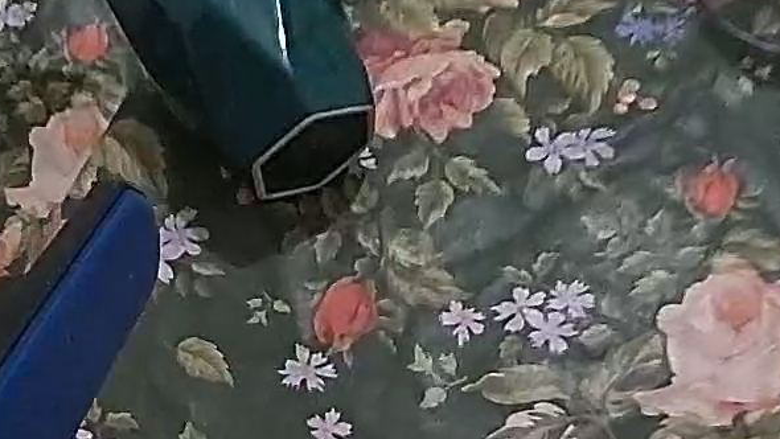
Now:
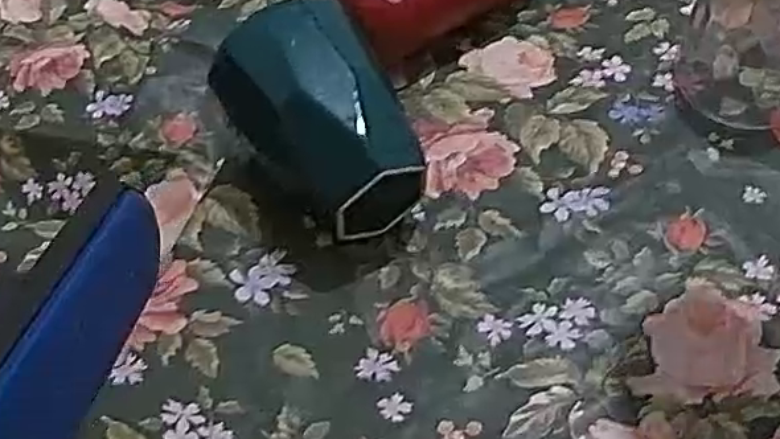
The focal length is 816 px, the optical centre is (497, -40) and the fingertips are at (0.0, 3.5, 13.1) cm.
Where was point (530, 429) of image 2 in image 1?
out of view
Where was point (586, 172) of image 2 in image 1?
[585, 106]
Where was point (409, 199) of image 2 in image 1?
[352, 144]
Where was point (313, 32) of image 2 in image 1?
out of view
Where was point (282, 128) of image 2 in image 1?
[183, 51]
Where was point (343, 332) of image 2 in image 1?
[265, 323]
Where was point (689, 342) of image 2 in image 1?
[716, 342]
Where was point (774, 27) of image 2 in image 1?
out of view
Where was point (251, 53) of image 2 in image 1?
out of view
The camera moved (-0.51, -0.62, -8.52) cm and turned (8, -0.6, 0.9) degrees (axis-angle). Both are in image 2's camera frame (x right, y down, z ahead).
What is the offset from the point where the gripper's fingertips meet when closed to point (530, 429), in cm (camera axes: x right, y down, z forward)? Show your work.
Same point in image 1: out of view, so can't triangulate
Estimated depth ≈ 25.4 cm
Right of the camera ≈ 1.2 cm
Down from the camera ≈ 16.6 cm
From the fingertips = (right, down, depth) − fingertips = (1.2, 16.6, 25.4) − (0.0, 3.5, 13.1) = (1.2, 13.1, 12.3) cm
Would closing now pinch that exact spot? no
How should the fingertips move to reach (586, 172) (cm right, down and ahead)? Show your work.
Same point in image 1: (585, 106)
Lens distortion: too large to triangulate
Estimated depth ≈ 35.6 cm
Right of the camera ≈ 4.0 cm
Down from the camera ≈ 9.5 cm
From the fingertips = (right, down, depth) − fingertips = (4.0, 9.5, 35.6) − (0.0, 3.5, 13.1) = (4.0, 6.0, 22.5) cm
Would closing now pinch that exact spot? no
